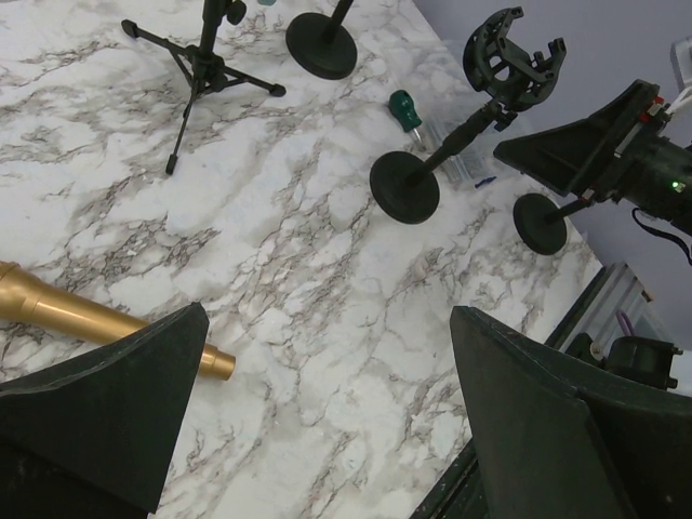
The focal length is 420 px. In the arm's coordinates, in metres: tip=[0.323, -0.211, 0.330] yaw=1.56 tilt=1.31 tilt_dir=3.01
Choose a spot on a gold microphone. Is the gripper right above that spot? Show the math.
Gold microphone: pixel (29, 302)
Spot straight below the gripper: (206, 401)
Offset right in the picture ≈ -0.153 m
Offset up in the picture ≈ 0.065 m
Picture right, in the arm's axes = (cos(yaw), sin(yaw)) = (cos(1.56), sin(1.56)) = (0.011, 1.000)
Picture up, in the arm's axes = (-sin(yaw), cos(yaw)) = (-1.000, 0.011)
Move = offset right × picture right + offset up × picture up = -0.153 × (0.011, 1.000) + 0.065 × (-1.000, 0.011) = (-0.067, -0.152) m
Goal = tip + move = (0.323, -0.211) + (-0.067, -0.152) = (0.256, -0.363) m
Length of the move = √((-0.067)² + (-0.152)²) = 0.166 m
Lined up (within 0.02 m)? 0.166 ≥ 0.02, so no
